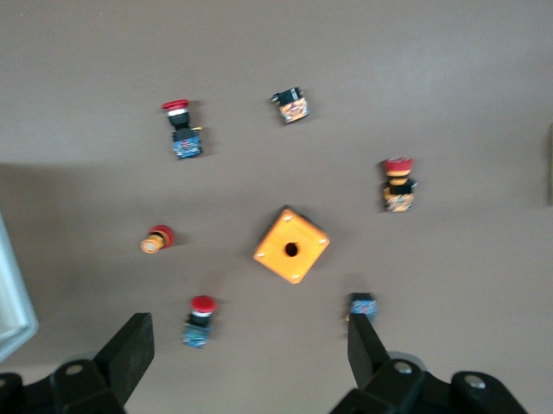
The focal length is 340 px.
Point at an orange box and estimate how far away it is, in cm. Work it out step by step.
Position in the image: (295, 243)
Edges: (275, 272), (309, 222)
Size in the image = √((309 - 275)² + (272 - 222)²) = 60 px
Physical size ≈ 8.4 cm
Depth = focal length · physical size / size in the image = 340 · 8.4 / 60 = 47.6 cm
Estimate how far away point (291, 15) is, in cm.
45.0
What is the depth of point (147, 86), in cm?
47.4
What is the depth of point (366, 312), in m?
0.520
